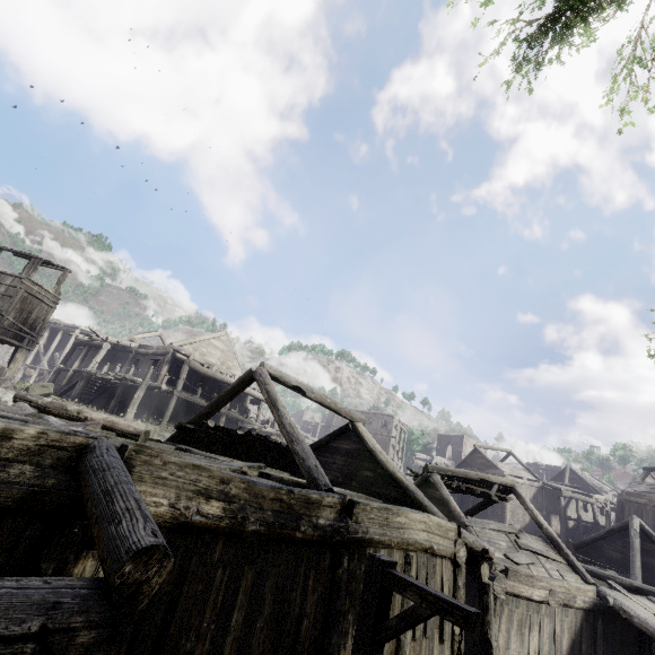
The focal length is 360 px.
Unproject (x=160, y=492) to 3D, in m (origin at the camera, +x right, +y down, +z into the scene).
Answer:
(-2.23, 2.21, 4.92)

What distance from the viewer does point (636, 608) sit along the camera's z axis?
13720 millimetres

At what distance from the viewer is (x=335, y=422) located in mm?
54167

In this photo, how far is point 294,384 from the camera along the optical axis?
12.6 metres

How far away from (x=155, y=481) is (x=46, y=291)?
90.6 feet

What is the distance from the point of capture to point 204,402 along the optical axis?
84.5ft

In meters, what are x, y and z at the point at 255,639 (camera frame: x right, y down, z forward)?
(-1.09, 4.74, 5.62)

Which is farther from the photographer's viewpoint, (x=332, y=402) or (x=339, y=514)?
(x=332, y=402)

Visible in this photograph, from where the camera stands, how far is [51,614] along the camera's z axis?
7.73ft

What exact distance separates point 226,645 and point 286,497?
6.72 ft

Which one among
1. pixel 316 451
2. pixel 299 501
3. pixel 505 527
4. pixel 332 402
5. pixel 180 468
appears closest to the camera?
pixel 180 468

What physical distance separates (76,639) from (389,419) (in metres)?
51.0

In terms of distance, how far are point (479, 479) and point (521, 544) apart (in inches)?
155

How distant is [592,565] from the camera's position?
2082 cm

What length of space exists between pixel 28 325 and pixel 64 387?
194 inches

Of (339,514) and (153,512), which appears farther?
(339,514)

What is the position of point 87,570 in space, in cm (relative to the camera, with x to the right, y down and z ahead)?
(-278, 282, 430)

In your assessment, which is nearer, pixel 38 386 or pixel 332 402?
pixel 332 402

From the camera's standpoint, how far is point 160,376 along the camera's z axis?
25.3 metres

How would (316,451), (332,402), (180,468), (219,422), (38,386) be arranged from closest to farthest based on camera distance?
1. (180,468)
2. (332,402)
3. (316,451)
4. (38,386)
5. (219,422)

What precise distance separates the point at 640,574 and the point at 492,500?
870 cm

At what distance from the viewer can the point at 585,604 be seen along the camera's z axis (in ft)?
46.0

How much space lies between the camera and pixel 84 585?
2.61 metres
